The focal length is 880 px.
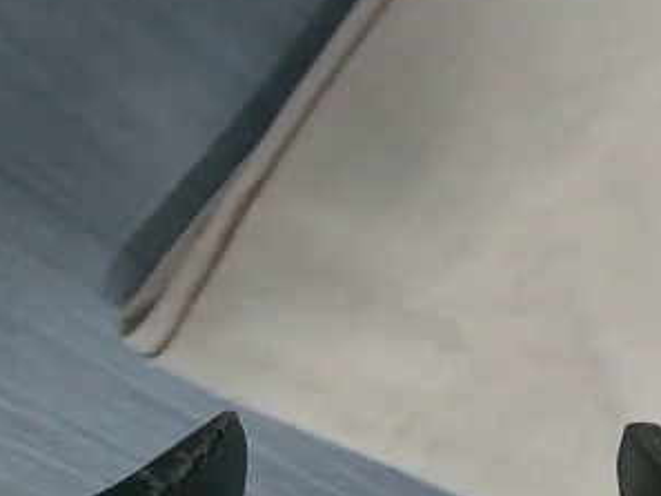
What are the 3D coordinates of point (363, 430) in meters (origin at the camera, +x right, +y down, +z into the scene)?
(0.008, 0.045, 0.216)

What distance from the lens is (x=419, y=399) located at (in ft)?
0.71

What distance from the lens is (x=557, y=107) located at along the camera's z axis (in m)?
0.19

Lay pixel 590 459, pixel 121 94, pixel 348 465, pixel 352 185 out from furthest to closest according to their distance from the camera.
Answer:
pixel 590 459
pixel 348 465
pixel 352 185
pixel 121 94

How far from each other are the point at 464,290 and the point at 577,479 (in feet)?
0.28

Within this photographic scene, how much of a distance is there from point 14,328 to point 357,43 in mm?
86

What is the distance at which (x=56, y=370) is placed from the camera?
7.30 inches

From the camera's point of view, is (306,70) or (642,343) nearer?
(306,70)

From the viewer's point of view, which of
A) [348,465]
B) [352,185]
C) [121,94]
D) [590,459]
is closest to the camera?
[121,94]

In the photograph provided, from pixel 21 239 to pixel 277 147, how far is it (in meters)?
0.05

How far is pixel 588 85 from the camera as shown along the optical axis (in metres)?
0.19

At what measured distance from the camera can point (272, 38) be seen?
166 millimetres

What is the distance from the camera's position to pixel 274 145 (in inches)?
6.91

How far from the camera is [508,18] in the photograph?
0.18 m

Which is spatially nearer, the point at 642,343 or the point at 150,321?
the point at 150,321

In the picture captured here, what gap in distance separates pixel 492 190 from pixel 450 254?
0.02 metres

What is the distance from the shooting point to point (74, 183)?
0.554 ft

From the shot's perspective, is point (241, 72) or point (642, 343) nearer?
point (241, 72)

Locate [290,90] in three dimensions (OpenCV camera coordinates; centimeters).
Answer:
(-0.7, -3.0, 17.1)

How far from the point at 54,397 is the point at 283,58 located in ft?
0.28

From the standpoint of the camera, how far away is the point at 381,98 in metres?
0.18

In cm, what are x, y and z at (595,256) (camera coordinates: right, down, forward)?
(6.6, 0.2, 21.1)

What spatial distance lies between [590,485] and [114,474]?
0.451 feet
